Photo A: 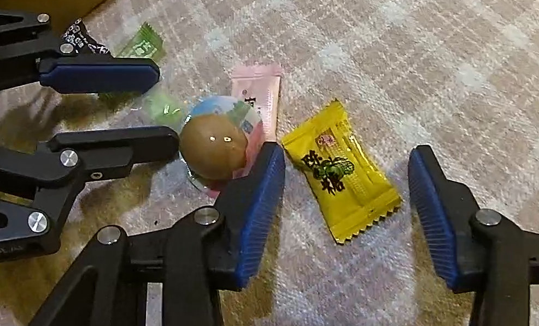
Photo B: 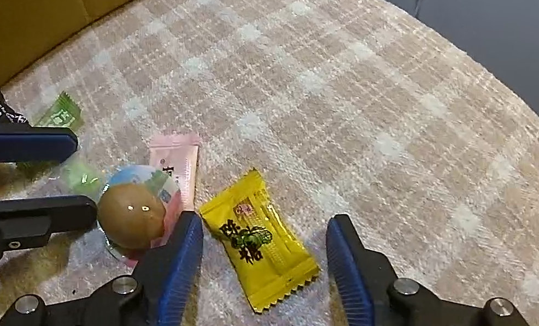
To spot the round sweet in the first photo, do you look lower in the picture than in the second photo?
No
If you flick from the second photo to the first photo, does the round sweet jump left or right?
Right
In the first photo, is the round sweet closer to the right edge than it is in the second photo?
Yes
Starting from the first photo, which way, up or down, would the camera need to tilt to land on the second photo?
Up
